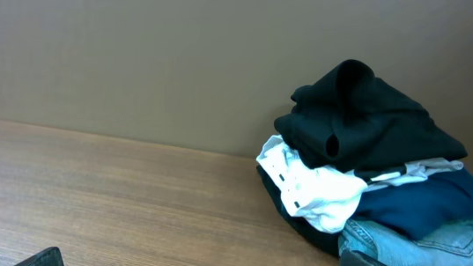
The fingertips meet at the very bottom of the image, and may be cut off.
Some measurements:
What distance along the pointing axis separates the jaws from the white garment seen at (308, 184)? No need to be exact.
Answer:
Something like 26 cm.
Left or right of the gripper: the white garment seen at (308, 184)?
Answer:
Should be right.
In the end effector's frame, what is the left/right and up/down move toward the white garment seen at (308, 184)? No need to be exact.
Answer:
The gripper should go 13 cm to the right and 12 cm down.
